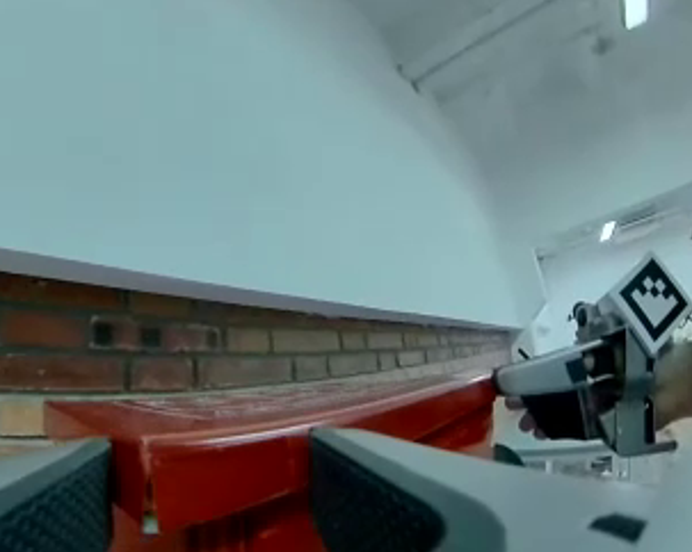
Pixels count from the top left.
Q: What distance separates the spot at x=414, y=195 from the spot at x=247, y=126 (cm)?
A: 79.3 cm
Q: Of the spot at x=341, y=35 and the spot at x=398, y=233, is the latter farther from the camera?
A: No
Q: Determine whether the spot at x=247, y=126 or the spot at x=414, y=195 is closer to the camera.
A: The spot at x=247, y=126
